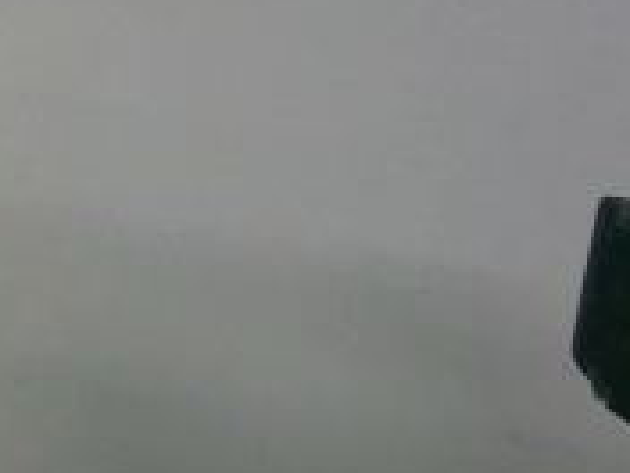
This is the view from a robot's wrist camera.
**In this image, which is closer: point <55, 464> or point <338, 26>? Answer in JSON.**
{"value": "point <55, 464>"}

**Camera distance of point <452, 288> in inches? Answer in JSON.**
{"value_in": 6.3}

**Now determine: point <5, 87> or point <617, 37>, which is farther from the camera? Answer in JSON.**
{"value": "point <617, 37>"}

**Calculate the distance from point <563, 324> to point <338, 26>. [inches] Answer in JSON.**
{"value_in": 3.4}

